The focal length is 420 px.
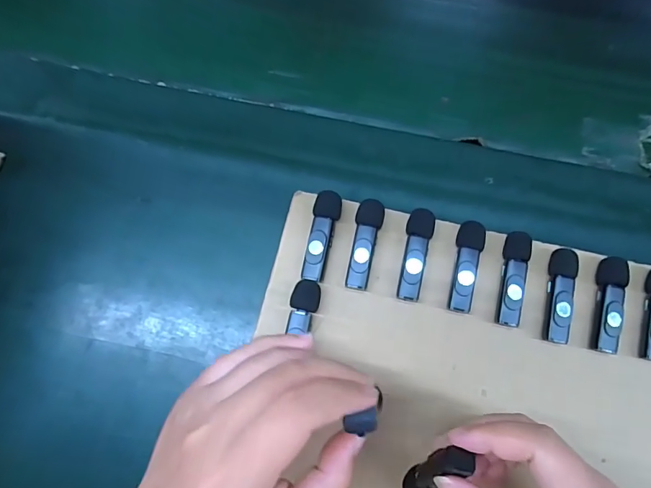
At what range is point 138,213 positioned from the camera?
12.94 inches

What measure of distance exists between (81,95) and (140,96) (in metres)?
0.043

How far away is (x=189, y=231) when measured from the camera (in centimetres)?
32.3

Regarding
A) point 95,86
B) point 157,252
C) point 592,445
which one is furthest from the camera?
point 95,86

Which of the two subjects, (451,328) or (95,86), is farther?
(95,86)

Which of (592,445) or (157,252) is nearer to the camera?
(592,445)

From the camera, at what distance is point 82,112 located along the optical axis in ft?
1.146

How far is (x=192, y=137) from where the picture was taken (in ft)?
1.123

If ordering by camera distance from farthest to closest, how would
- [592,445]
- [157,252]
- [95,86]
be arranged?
[95,86], [157,252], [592,445]

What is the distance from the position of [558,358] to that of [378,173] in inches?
7.26

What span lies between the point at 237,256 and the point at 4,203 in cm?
17.8

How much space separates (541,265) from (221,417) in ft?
0.765

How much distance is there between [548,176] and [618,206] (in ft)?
0.185

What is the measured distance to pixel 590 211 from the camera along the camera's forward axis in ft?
0.965

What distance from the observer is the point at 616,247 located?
0.277m

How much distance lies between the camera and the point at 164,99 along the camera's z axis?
1.183ft

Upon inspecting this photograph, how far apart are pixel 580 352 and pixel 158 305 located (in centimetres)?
29.3

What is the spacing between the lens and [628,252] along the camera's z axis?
0.905ft

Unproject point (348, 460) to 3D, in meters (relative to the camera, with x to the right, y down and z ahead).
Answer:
(0.011, 0.099, 0.193)

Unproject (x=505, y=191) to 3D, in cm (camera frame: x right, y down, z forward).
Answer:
(13.6, -4.0, 30.8)

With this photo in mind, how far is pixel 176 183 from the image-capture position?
0.329 metres

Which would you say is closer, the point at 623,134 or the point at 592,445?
the point at 592,445

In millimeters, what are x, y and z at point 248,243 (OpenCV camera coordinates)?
(-55, 0, 314)
